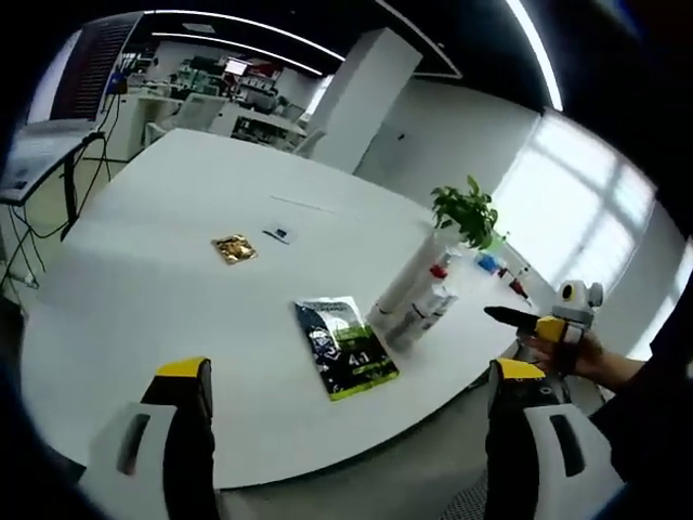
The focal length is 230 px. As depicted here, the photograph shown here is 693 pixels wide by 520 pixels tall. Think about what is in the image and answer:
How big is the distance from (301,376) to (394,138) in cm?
375.7

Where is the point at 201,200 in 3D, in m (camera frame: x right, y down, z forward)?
(-0.317, -0.125, 0.400)

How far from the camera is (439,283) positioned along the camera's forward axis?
348 millimetres

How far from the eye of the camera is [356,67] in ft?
7.15

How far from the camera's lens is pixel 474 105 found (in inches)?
89.21

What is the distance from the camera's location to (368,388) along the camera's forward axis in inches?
10.40

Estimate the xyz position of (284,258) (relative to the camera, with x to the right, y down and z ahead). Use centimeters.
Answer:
(-11.9, -0.2, 39.6)

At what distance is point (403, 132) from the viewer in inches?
123.99

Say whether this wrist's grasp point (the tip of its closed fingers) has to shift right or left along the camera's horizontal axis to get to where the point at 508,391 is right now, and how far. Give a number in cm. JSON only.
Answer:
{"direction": "right", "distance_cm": 6.4}

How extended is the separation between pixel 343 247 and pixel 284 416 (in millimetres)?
398

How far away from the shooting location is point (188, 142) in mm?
617

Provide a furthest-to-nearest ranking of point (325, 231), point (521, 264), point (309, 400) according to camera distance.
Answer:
1. point (521, 264)
2. point (325, 231)
3. point (309, 400)

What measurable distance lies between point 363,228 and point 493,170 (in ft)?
7.87

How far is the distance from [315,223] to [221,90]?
11.730ft

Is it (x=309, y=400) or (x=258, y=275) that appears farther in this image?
(x=258, y=275)

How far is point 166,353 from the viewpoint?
0.17m

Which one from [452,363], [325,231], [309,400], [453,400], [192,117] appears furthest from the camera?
[192,117]

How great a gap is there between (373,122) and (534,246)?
2577 millimetres

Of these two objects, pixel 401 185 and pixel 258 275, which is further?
pixel 401 185

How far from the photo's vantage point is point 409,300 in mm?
348

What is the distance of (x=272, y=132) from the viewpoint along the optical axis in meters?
2.71

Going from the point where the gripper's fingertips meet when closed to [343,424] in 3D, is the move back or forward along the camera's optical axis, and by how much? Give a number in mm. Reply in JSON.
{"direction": "forward", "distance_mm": 85}

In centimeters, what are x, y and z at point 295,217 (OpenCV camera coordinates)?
(-13.6, -10.3, 53.6)

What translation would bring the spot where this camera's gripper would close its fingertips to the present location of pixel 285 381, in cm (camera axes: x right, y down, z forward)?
(-7.1, 8.6, 9.9)

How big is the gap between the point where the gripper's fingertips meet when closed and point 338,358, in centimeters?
17.5

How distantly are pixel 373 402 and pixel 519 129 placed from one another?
3.09 meters

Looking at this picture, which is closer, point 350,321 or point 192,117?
point 350,321
